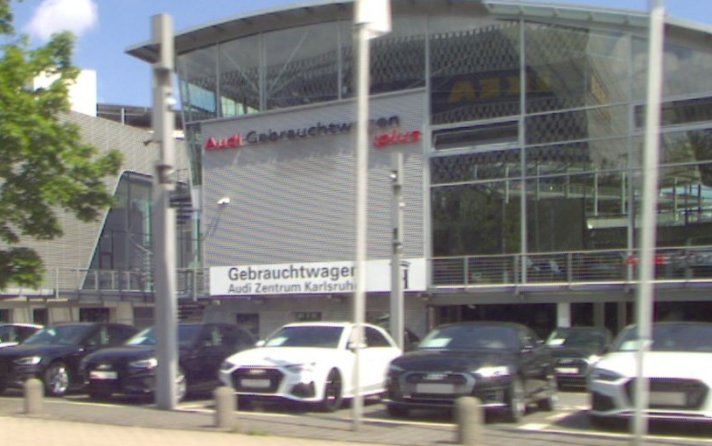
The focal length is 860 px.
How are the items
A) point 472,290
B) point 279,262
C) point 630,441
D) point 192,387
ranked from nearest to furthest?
1. point 630,441
2. point 192,387
3. point 472,290
4. point 279,262

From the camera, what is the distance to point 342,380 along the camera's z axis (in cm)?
1352

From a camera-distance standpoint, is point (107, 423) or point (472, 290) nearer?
point (107, 423)

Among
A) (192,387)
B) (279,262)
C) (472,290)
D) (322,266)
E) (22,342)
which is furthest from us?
(279,262)

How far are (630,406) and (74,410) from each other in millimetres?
7542

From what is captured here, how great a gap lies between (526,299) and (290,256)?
822cm

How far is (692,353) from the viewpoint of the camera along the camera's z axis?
12.0 metres

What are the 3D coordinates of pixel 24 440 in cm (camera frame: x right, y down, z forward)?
(-380, 238, 926)

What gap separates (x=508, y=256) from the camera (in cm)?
3122

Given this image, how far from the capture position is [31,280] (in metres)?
14.2

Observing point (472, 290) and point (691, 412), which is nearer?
point (691, 412)

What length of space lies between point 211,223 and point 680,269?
621 inches

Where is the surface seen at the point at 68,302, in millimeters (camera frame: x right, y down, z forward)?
(-14910, 3866, 42879)

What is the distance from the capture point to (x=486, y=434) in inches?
409

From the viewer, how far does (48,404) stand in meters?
13.3

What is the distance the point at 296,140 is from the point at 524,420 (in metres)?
19.7

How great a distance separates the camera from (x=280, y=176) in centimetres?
3151

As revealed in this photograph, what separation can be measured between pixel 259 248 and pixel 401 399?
2025 centimetres

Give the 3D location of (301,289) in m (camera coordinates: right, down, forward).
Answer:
(-1.91, 2.16, 29.57)

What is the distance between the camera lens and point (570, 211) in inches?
2467

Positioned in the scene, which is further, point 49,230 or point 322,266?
point 322,266

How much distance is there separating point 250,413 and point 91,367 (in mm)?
3167

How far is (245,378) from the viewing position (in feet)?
41.9
